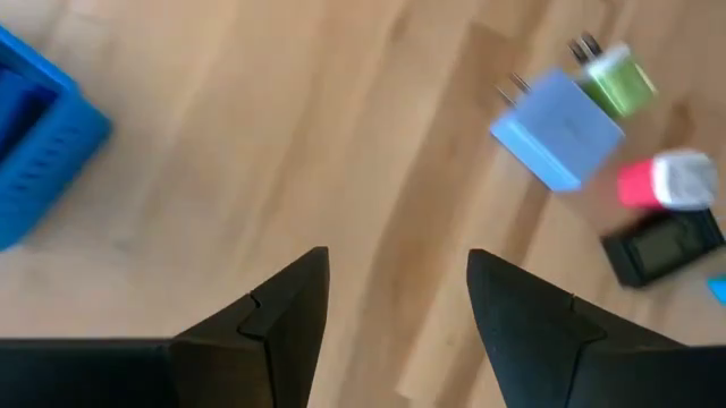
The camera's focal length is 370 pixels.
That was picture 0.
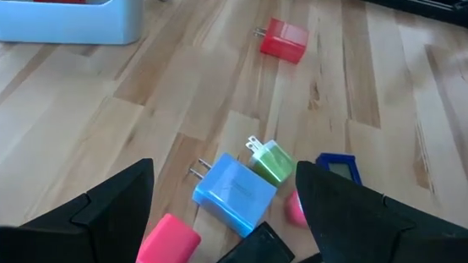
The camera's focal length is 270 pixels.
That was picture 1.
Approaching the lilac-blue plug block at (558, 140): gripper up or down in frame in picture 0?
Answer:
up
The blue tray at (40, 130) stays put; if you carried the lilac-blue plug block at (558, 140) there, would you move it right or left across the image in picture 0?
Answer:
left
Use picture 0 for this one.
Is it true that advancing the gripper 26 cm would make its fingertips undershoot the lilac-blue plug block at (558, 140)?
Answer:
no
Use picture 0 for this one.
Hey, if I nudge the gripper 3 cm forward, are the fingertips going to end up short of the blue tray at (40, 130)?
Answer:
yes
